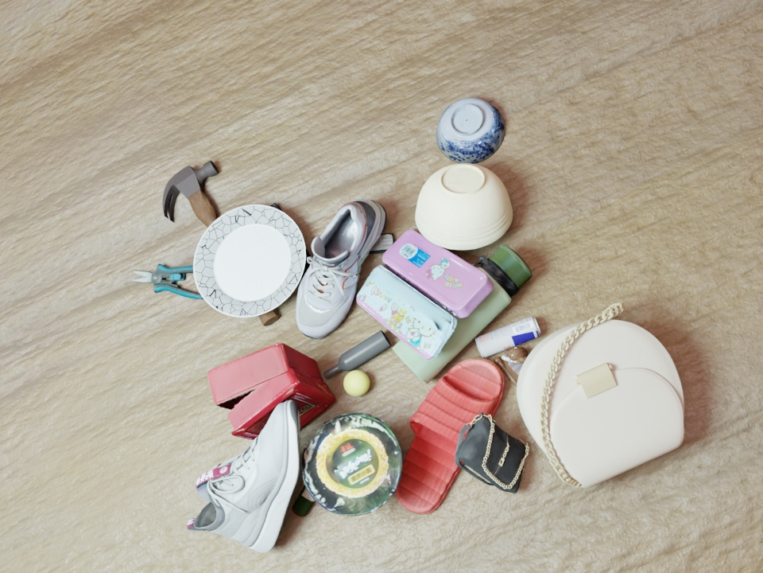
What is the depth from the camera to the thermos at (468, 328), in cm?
108.5
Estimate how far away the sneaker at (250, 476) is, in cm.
101.9
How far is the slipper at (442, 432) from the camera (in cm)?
105.6
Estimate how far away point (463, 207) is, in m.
1.06
